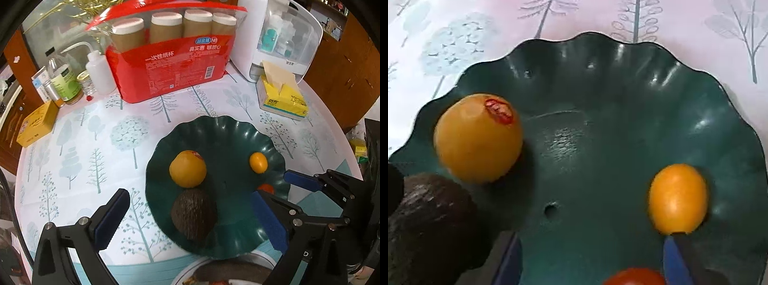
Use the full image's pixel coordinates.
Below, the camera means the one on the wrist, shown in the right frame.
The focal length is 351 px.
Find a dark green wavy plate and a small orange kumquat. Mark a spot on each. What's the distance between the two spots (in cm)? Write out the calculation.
Dark green wavy plate: at (740, 156), depth: about 17.7 cm
Small orange kumquat: at (677, 199), depth: about 16.5 cm
Difference across the image: about 4.4 cm
Depth difference = 17.7 - 16.5 = 1.2 cm
Total distance = sqrt(difference across the image^2 + depth difference^2) = sqrt(4.4^2 + 1.2^2) = 4.6 cm
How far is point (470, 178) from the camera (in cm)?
19.7
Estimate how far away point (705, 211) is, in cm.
16.7
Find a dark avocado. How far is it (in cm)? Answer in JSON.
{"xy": [428, 230], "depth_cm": 15.7}
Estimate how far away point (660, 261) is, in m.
0.175
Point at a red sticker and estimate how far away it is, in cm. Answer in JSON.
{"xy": [499, 112], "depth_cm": 19.7}
